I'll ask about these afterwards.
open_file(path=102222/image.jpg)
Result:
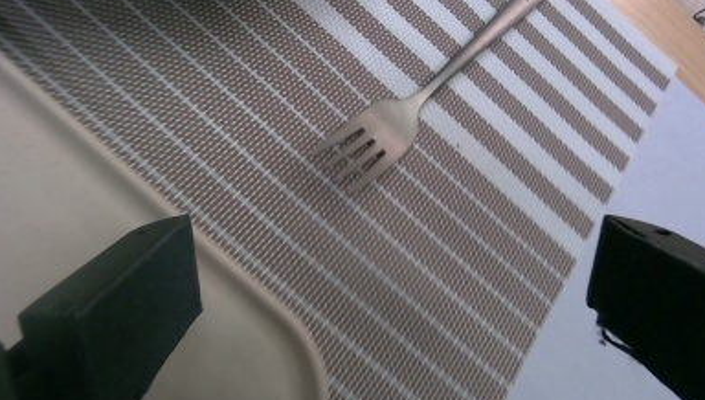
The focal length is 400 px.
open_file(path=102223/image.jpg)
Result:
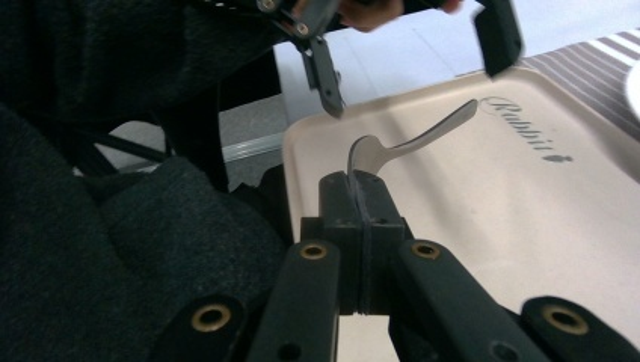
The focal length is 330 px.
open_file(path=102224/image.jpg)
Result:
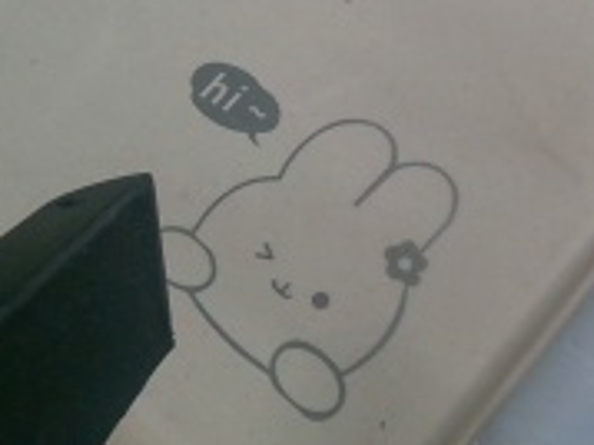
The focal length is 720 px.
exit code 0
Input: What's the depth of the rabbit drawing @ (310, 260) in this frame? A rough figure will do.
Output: About 0.19m
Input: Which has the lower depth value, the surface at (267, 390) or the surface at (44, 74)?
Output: The surface at (267, 390)
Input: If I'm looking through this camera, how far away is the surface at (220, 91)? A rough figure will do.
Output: About 0.22m
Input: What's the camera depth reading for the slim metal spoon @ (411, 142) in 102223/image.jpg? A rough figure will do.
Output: About 0.30m
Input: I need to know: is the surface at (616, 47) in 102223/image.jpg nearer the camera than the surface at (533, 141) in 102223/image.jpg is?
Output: No
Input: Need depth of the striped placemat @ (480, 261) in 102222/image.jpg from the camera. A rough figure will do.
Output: About 0.15m
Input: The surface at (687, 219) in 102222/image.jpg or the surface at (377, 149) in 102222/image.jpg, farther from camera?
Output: The surface at (687, 219) in 102222/image.jpg
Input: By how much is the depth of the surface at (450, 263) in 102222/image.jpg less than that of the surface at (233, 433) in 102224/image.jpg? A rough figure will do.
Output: 0.03m
